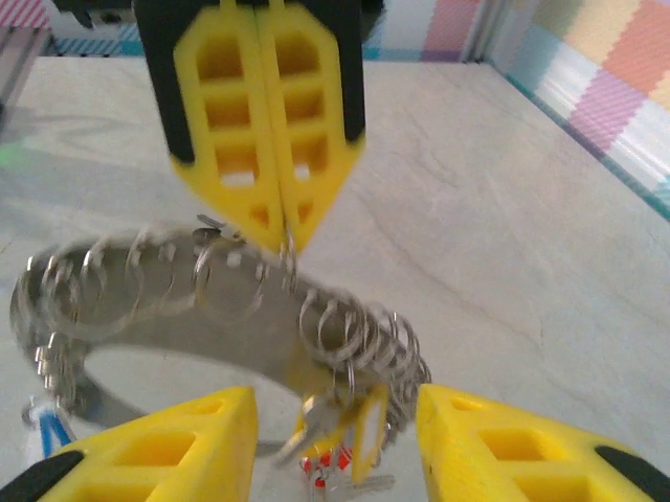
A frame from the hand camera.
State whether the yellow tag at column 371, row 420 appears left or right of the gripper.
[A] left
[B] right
B

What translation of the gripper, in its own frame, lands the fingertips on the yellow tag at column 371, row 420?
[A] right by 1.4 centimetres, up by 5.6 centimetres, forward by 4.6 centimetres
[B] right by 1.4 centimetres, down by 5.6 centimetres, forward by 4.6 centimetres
B

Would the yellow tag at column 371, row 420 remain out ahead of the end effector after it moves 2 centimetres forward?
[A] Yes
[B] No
A

